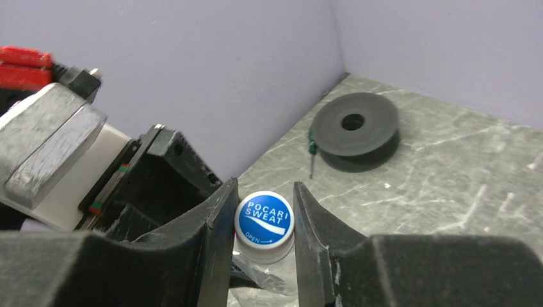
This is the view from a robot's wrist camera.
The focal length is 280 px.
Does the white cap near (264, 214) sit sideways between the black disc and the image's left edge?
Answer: yes
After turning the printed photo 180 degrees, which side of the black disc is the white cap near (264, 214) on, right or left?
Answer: right
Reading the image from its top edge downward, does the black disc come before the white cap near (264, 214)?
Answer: yes
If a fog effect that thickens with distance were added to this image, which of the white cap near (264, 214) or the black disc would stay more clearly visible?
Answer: the white cap
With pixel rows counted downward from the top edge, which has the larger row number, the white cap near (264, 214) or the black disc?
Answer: the white cap
